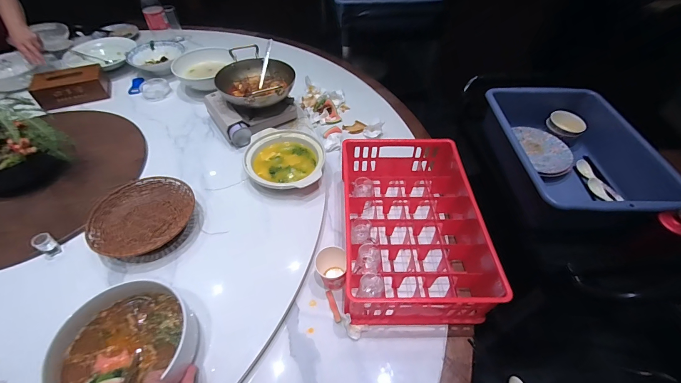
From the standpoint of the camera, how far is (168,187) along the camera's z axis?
0.850 metres

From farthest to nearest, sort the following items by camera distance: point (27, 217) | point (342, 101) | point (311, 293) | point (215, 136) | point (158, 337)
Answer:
point (342, 101), point (215, 136), point (27, 217), point (311, 293), point (158, 337)

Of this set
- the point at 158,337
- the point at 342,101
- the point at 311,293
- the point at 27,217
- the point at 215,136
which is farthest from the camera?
the point at 342,101

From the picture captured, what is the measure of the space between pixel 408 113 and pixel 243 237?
766mm

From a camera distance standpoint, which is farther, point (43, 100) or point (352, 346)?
point (43, 100)

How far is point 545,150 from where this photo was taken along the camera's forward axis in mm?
1006

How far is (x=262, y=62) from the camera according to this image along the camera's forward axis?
3.696 feet

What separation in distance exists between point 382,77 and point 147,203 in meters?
1.339

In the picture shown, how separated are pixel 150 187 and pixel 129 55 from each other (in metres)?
0.799

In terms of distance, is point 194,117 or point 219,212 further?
point 194,117

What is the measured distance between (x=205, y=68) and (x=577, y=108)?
1345 millimetres

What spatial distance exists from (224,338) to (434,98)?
1482 millimetres

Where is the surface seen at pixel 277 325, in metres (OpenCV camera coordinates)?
(-0.138, 0.293, 0.691)

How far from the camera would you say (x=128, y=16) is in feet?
5.909

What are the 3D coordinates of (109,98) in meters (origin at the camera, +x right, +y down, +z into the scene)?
(-0.897, -0.361, 1.223)

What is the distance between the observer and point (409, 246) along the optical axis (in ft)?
2.511

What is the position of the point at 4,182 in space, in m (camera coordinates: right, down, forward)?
(-0.930, -0.026, 0.872)

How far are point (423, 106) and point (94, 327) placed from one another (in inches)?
62.57

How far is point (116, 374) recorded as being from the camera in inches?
22.16

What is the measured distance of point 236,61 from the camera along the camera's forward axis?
1.119 meters

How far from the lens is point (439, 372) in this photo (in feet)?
2.080

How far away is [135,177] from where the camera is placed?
3.045 ft

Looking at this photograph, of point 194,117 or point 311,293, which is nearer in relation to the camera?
point 311,293
